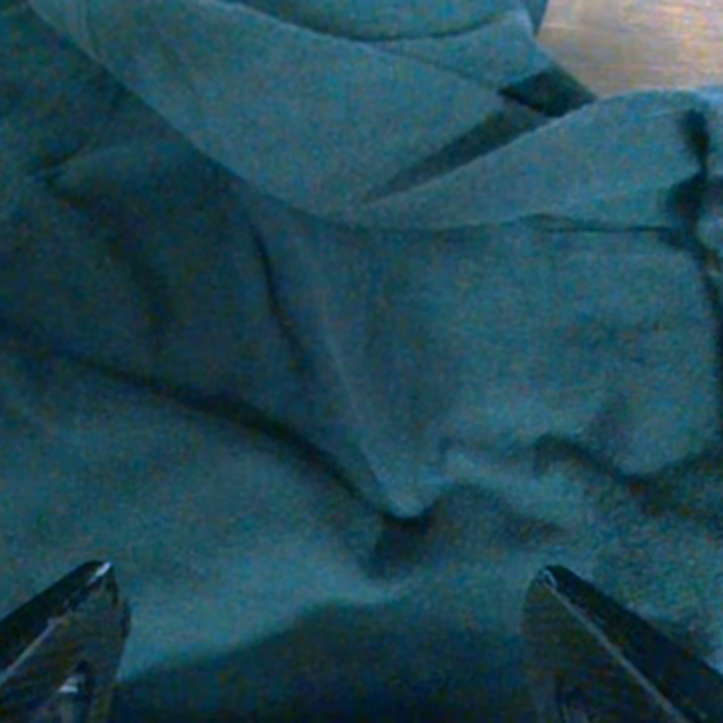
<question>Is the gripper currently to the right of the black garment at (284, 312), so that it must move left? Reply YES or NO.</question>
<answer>YES</answer>
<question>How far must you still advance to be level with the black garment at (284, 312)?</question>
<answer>9.1 cm</answer>
